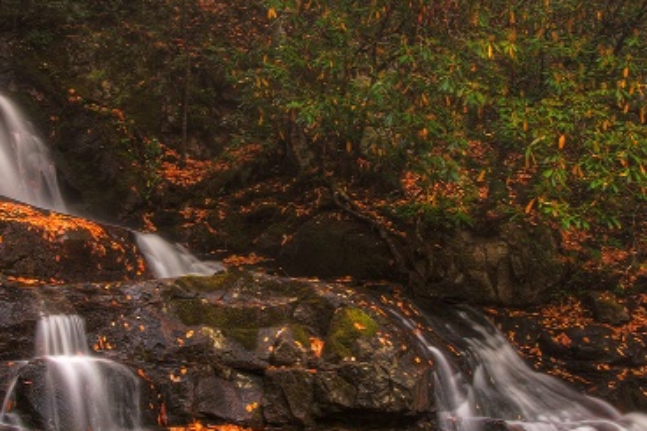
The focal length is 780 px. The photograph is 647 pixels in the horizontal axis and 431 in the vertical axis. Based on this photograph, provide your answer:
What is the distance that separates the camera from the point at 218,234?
1204 cm

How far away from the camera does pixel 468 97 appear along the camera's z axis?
352 inches

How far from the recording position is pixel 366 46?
10.7 m

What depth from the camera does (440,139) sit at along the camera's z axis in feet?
32.7

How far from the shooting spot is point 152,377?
725 centimetres

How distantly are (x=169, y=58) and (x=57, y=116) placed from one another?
2.55 meters

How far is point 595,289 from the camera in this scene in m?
10.9

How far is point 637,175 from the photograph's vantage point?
8739 mm

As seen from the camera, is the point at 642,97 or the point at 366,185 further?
the point at 366,185

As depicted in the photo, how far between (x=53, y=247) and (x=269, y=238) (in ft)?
12.3

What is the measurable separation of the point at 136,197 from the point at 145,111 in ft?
6.46

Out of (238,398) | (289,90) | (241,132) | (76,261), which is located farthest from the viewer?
(241,132)

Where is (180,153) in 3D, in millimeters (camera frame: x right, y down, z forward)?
(-2521, -1063, 13728)

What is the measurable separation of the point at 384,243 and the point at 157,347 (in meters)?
4.43

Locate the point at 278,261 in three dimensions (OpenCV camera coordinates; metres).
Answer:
(-0.67, 0.68, 11.47)

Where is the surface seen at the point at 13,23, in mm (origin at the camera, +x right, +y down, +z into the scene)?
(-5563, -3410, 14094)

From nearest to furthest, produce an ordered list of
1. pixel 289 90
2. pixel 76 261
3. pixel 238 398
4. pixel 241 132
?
pixel 238 398 → pixel 76 261 → pixel 289 90 → pixel 241 132

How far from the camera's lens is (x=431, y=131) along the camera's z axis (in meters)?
9.64

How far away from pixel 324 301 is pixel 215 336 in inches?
51.7

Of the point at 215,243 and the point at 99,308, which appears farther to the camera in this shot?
the point at 215,243

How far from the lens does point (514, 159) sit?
35.5 feet

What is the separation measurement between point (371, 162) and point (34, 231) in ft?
15.6

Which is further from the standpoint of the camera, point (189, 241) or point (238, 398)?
point (189, 241)
